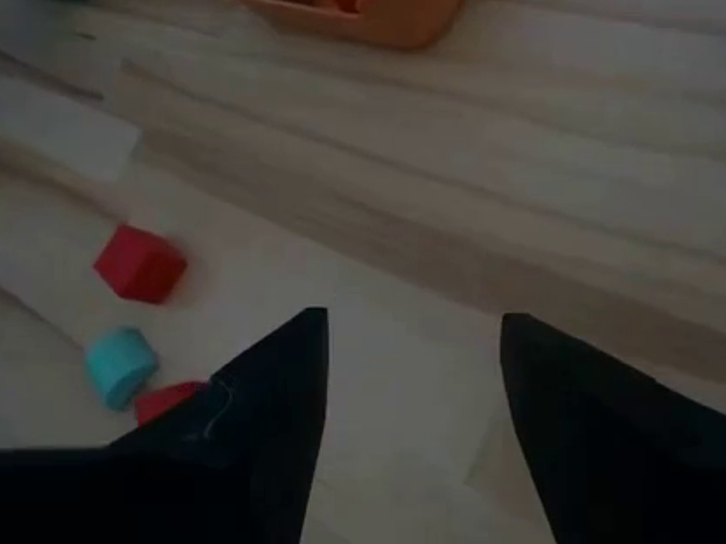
Before I pick it up, is the red block near <142, 265> wider than 3.5 inches? Yes or no? No.
